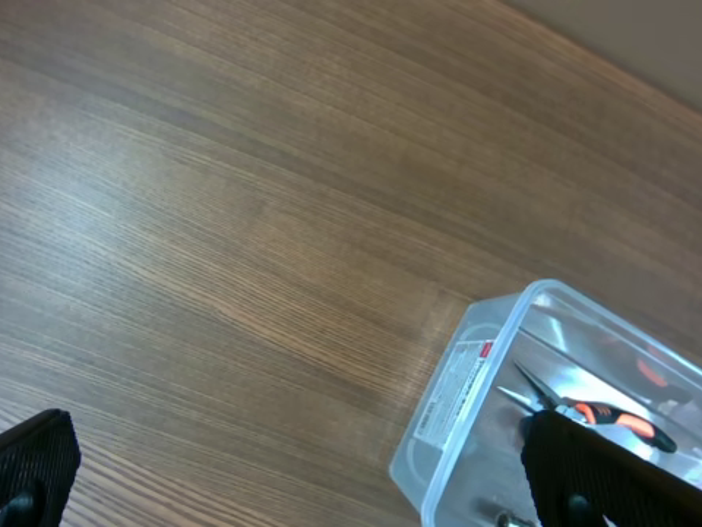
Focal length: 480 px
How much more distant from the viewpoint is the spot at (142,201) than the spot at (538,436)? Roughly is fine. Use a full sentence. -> The distance from the camera to the spot at (142,201) exceeds that to the spot at (538,436) by 10in.
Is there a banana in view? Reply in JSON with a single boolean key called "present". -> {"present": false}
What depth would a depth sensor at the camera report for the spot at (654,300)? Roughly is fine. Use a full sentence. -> The scene depth at the spot at (654,300) is 18in.
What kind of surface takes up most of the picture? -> A brown wood-grain surface
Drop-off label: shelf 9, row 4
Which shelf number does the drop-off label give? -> The label gives shelf 9.
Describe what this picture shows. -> A clear plastic box holding a tool with black and orange handles sits on a brown wood-grain surface, with two black gripper fingers at the bottom edge.
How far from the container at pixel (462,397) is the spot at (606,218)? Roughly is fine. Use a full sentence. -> A straight line from the spot at (606,218) to the container at pixel (462,397) would be 10in long.
